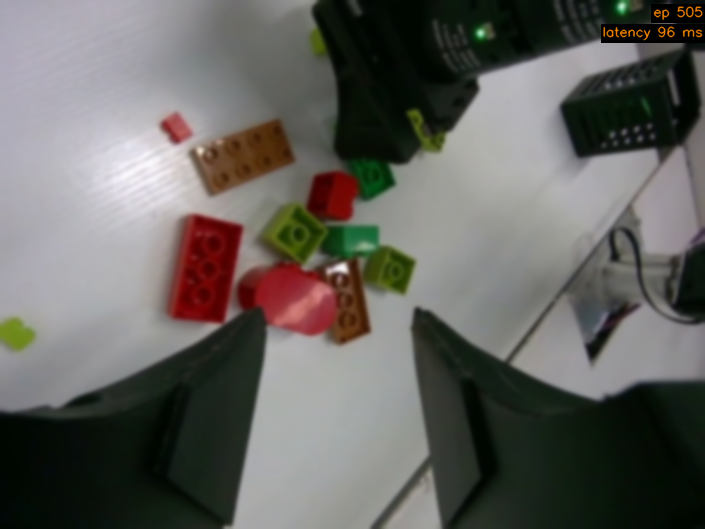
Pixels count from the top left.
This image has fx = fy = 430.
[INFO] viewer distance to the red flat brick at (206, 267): 267 millimetres
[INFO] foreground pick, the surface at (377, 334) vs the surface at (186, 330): The surface at (186, 330)
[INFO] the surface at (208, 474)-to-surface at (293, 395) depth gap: 232 millimetres
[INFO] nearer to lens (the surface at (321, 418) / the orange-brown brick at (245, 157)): The orange-brown brick at (245, 157)
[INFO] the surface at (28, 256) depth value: 228 millimetres
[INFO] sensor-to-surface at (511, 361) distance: 479 millimetres
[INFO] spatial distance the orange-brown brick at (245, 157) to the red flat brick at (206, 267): 77 millimetres
